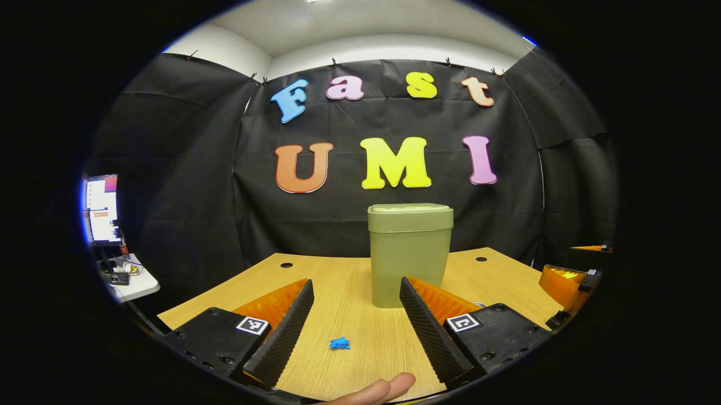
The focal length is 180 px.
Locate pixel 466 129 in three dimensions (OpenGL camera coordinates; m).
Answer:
(0.553, 0.472, -0.749)

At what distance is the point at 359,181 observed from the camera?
825 mm

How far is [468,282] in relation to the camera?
1.346ft

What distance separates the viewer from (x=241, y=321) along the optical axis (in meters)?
0.061

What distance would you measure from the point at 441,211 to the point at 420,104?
0.807 meters

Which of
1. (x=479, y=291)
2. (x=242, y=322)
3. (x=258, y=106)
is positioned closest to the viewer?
(x=242, y=322)

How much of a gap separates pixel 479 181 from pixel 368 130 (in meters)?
0.625

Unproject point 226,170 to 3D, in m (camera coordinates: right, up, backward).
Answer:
(-0.725, 0.232, -0.757)

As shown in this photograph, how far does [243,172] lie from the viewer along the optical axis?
2.614 ft

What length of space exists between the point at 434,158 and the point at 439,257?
61.8cm

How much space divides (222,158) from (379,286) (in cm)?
99.5

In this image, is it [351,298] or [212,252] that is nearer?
[351,298]

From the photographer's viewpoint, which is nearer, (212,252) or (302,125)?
(212,252)

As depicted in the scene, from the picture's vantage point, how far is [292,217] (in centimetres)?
81.8

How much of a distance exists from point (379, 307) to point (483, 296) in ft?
0.887

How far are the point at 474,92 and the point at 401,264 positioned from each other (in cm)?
115.5

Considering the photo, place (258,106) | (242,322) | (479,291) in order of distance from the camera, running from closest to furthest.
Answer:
(242,322)
(479,291)
(258,106)

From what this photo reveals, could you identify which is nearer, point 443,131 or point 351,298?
point 351,298

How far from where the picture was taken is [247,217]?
816mm

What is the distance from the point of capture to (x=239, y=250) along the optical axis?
809 mm

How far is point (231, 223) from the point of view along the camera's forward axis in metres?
0.780

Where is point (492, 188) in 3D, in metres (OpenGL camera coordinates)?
(0.666, 0.115, -0.740)

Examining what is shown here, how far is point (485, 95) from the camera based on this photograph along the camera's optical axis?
0.687 m
